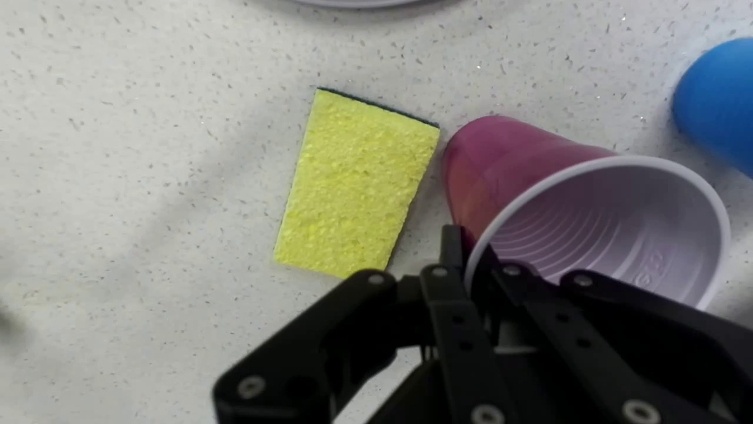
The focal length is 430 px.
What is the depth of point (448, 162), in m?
0.226
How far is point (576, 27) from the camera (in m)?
0.222
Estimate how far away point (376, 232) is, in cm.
25.5
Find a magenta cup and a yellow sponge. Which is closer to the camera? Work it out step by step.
Magenta cup: at (573, 206), depth ≈ 20.7 cm
Yellow sponge: at (367, 149), depth ≈ 23.0 cm
Depths: 20.7 < 23.0
Closer to the camera: magenta cup
